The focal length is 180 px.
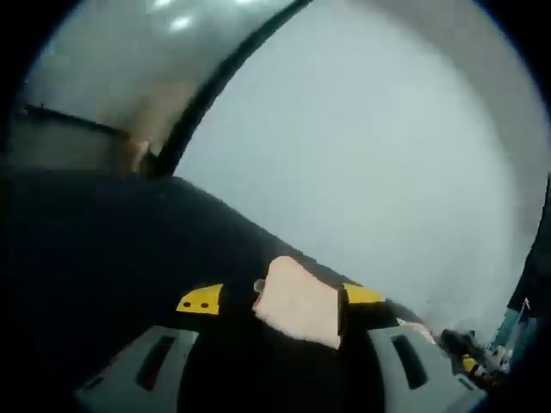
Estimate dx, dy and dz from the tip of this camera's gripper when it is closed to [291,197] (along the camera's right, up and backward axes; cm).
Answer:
(4.0, 8.1, -46.4)

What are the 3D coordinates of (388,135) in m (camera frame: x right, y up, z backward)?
(0.418, 0.274, -0.568)

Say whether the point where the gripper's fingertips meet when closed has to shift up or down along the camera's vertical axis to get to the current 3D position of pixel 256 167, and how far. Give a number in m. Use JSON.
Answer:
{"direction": "up", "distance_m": 0.178}

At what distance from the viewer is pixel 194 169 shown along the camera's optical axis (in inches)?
22.49

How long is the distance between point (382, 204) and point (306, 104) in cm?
44.9

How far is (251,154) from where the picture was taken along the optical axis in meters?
0.570

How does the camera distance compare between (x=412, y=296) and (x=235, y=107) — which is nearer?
(x=235, y=107)

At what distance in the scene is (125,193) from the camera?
0.214 metres

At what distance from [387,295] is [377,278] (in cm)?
13.2

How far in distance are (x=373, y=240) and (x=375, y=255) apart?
0.224ft

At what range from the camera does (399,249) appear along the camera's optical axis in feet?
2.018

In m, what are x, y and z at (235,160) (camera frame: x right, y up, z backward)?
(-0.145, 0.152, -0.571)

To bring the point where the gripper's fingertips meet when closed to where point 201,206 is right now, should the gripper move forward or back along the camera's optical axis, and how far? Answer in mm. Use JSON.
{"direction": "forward", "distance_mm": 293}

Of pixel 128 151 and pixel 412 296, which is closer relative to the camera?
pixel 128 151

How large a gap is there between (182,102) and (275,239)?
532 millimetres

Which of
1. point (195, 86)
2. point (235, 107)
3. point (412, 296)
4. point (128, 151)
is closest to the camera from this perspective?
point (128, 151)

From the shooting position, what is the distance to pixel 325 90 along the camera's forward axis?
0.548m

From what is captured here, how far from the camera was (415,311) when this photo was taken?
658mm

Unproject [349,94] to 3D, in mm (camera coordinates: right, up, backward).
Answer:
(263, 422, -550)

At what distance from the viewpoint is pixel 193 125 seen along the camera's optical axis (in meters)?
0.534

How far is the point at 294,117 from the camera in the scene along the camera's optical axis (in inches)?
21.98

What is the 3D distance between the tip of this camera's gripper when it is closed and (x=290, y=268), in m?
0.187

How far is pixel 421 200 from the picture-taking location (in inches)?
23.44

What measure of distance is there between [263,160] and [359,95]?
1.478ft

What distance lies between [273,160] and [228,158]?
14.8cm

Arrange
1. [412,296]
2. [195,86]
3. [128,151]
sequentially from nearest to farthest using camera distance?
[128,151] → [195,86] → [412,296]
